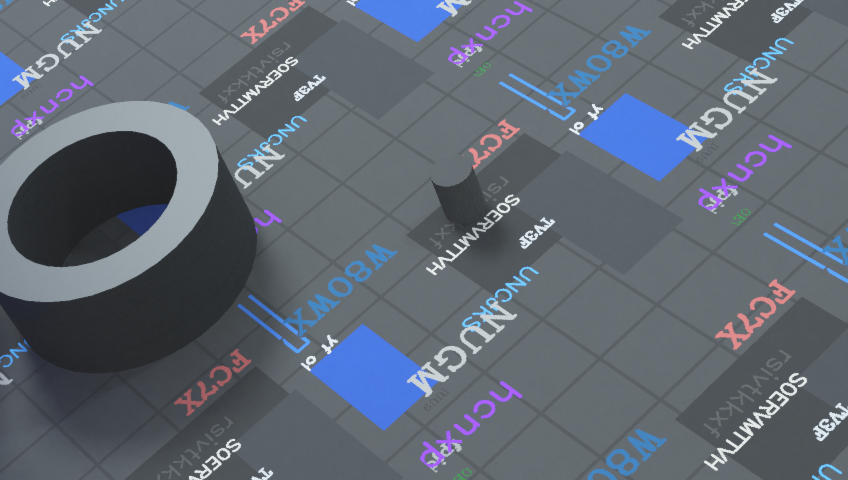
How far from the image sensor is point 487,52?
0.827m

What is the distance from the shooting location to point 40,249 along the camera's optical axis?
31.28 inches

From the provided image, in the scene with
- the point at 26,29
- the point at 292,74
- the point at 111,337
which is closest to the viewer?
the point at 111,337

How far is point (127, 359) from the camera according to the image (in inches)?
29.68

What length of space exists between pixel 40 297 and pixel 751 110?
0.987ft

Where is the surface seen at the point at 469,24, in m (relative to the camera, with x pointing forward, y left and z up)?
(0.843, -0.021, 0.100)

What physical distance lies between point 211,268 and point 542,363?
0.478 ft

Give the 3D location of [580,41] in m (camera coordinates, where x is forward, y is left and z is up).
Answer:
(0.815, -0.070, 0.089)

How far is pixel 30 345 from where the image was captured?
77.7 cm

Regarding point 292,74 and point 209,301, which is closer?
point 209,301

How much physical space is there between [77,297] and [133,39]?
0.218m

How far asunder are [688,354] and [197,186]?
0.697 feet

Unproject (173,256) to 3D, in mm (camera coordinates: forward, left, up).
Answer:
(730, 100, -7)

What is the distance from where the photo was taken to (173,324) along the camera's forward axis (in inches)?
29.47

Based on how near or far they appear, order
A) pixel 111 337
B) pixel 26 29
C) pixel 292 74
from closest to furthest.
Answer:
1. pixel 111 337
2. pixel 292 74
3. pixel 26 29

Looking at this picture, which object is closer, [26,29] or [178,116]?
[178,116]

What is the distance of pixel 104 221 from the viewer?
82.2 centimetres

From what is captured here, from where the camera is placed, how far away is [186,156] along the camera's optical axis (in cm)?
76.3

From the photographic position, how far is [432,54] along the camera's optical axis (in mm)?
837

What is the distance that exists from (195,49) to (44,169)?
12.8 centimetres

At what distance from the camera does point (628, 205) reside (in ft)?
2.437

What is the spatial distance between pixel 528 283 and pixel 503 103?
0.106m
